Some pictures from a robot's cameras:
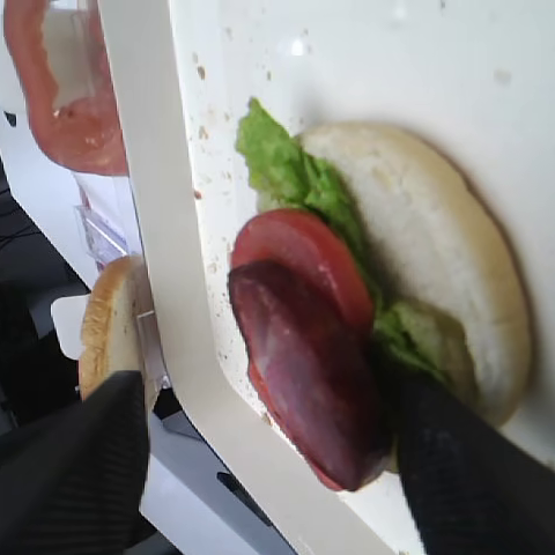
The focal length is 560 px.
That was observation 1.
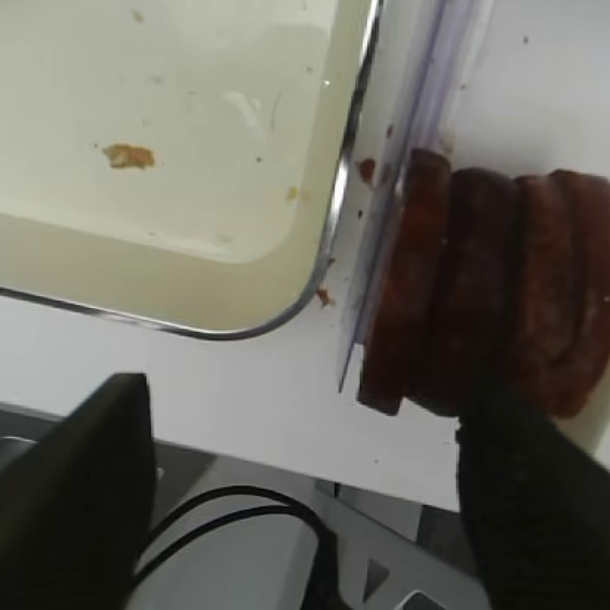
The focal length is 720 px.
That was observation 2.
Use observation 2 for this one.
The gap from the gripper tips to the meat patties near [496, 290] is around 4.8 centimeters.
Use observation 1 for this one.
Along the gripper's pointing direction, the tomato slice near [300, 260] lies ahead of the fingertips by 2.0 centimeters.
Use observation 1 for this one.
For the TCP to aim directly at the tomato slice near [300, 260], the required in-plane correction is 0.6 centimeters right and 2.7 centimeters up.
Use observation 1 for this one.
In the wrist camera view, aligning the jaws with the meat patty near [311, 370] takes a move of 0.8 centimeters right and 0.8 centimeters up.
